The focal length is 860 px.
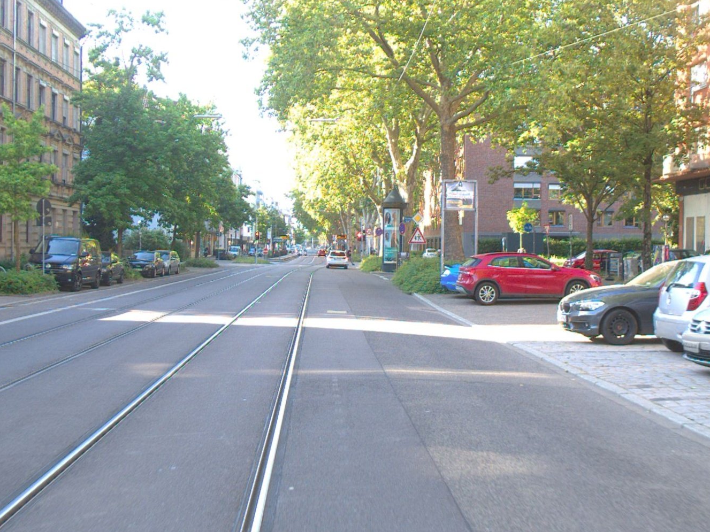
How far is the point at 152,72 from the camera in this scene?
4245cm

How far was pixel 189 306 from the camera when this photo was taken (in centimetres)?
2245

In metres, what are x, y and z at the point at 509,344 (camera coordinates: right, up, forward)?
(2.76, -1.34, 15.52)

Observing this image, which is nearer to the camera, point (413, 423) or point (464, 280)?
point (413, 423)

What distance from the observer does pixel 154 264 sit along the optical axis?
48299mm

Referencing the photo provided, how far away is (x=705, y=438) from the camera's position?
25.5 ft

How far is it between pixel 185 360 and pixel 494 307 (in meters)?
14.5

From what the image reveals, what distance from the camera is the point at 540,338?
53.1 feet

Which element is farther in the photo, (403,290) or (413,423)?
(403,290)

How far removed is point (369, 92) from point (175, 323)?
124 feet

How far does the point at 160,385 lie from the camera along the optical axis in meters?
9.71

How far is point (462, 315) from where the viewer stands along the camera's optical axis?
22.3 metres

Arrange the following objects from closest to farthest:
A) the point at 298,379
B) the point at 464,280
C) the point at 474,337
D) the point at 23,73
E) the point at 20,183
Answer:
1. the point at 298,379
2. the point at 474,337
3. the point at 464,280
4. the point at 20,183
5. the point at 23,73

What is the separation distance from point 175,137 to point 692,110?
78.8 ft

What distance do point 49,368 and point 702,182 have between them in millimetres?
35718

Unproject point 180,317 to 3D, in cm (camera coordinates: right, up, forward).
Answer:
(-380, -107, 1880)

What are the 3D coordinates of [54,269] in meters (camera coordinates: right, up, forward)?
(-11.01, -0.13, 31.50)

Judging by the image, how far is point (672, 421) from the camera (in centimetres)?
867

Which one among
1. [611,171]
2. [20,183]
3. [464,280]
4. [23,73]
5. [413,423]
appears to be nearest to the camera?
[413,423]

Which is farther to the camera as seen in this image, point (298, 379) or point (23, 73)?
point (23, 73)

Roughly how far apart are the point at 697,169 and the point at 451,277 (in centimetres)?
1567

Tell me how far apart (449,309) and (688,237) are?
22.1 metres

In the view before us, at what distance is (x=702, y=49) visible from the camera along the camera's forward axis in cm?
3929
